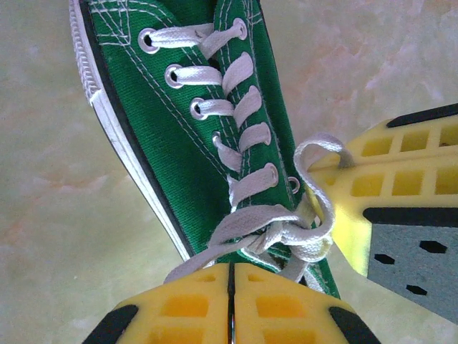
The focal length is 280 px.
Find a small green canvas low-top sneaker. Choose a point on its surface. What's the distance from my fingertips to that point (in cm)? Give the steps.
Where the fingertips would meet: pixel (232, 259), depth ≈ 9.5 cm
Small green canvas low-top sneaker: pixel (179, 74), depth ≈ 11.8 cm
Ahead = object depth − fingertip depth = 11.8 − 9.5 = 2.3 cm
Right of the fingertips ≈ -2.2 cm
Down from the fingertips ≈ -7.1 cm
Straight-line distance = √(ahead² + right² + down²) = √(2.3² + (-2.2)² + (-7.1)²) = 7.8 cm
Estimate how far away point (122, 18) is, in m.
0.11
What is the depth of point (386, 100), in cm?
21.4
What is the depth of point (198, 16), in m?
0.12
